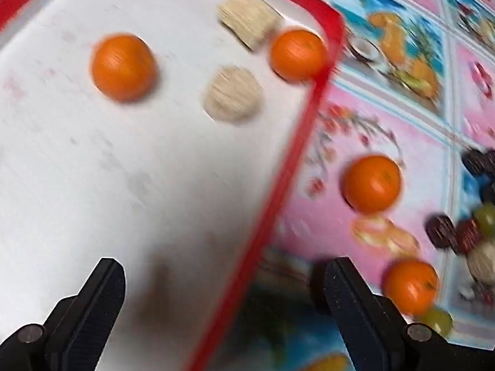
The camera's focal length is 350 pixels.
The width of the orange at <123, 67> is 1.3in.
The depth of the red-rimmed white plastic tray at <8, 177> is 6.4in.
